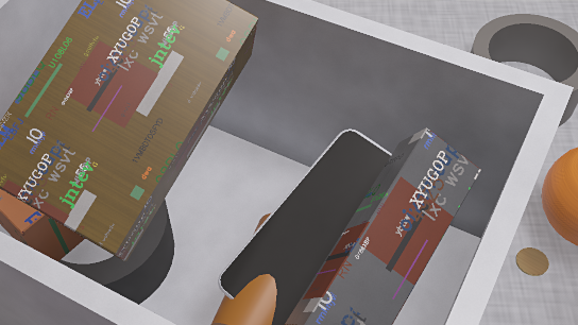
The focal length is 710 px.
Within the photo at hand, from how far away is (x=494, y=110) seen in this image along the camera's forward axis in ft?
1.540

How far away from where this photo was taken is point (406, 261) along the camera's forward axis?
1.399ft

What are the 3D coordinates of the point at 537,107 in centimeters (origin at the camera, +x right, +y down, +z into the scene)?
(15.3, -3.4, 45.1)

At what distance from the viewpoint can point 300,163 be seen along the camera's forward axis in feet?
2.024

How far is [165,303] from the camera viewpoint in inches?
21.06

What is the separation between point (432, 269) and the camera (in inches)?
21.91

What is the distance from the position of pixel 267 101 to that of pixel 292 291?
0.172m

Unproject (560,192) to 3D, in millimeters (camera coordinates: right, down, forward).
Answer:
(199, 22, 539)

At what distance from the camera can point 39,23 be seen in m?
0.531

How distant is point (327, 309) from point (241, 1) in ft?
0.748

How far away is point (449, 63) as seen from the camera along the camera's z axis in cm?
45.7

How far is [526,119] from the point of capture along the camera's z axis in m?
0.462

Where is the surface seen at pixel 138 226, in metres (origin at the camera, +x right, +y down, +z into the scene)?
(-0.088, 0.038, 0.413)

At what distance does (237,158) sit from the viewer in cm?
61.9
